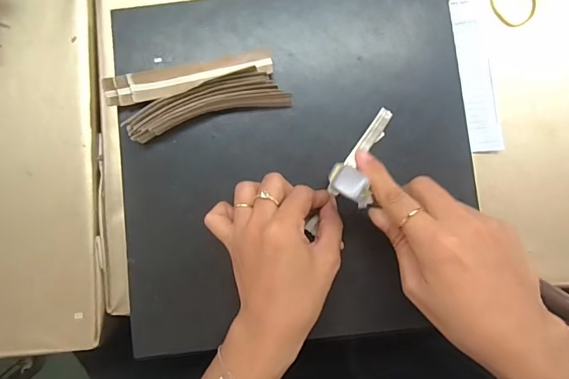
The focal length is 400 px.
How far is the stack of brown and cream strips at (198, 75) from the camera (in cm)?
34.6
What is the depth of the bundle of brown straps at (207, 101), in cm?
33.7
